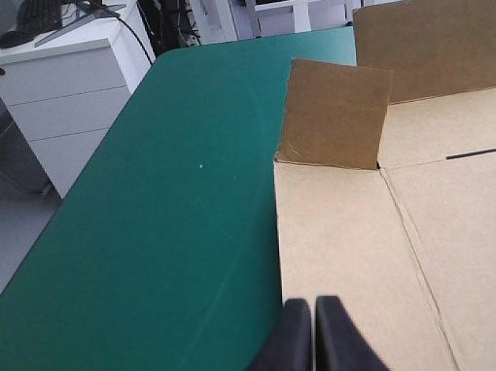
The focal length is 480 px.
What is the projected distance from the fingertips to the box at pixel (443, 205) along the approach direction? Answer: 0.26 m
Should you shift left or right to be lined up with the box? Answer: right
